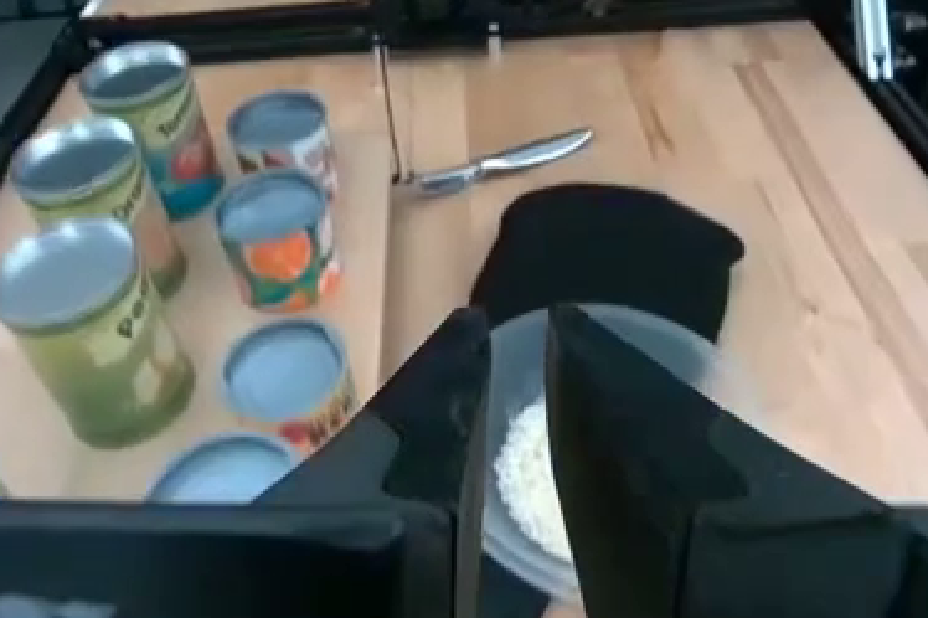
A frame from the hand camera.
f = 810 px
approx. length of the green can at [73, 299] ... 0.115 m.
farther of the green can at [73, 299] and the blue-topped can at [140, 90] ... The blue-topped can.
